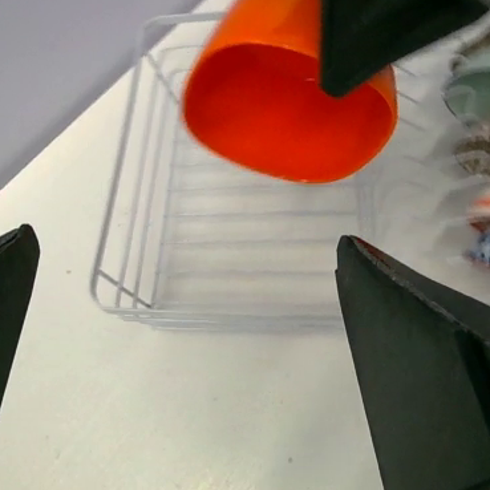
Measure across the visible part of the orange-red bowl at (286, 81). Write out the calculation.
True span ≈ 11.0 cm
Opposite edges: (220, 20), (364, 164)
Span in the image = √((364 − 220)² + (164 − 20)²) = 204 px
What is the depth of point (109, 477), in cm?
42.0
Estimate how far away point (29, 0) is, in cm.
51.8
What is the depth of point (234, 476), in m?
0.41
